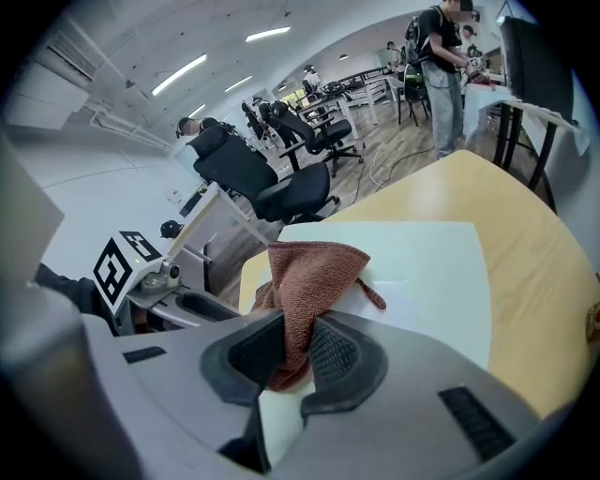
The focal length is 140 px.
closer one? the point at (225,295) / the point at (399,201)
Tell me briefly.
The closer one is the point at (399,201).
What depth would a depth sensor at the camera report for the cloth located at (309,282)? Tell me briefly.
94 mm from the camera.
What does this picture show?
A gripper holds a reddish-brown cloth over a light wooden table in a bright room with black office chairs, desks and several people.
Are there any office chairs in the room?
Yes, there are black office chairs in the room.
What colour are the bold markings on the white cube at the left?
Black
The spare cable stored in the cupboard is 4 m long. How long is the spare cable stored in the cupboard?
The spare cable is 4 m long.
